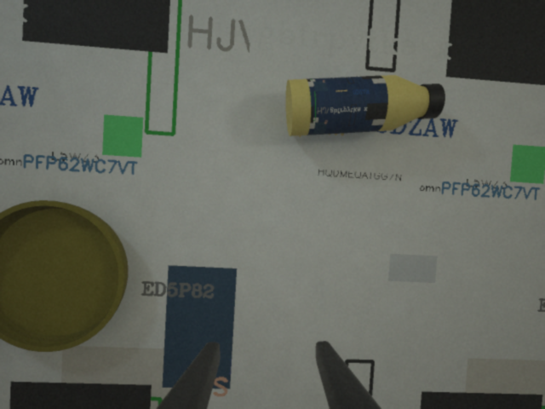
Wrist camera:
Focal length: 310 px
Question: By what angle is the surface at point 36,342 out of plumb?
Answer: 11 deg

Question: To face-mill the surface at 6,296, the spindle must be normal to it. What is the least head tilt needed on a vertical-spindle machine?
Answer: 0 deg

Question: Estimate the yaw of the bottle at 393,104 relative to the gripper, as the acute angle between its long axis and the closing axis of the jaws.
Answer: 4 deg

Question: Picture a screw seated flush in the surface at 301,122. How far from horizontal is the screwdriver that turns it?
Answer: 46 deg

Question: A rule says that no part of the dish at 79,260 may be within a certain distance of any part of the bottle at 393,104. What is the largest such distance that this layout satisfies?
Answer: 18 centimetres

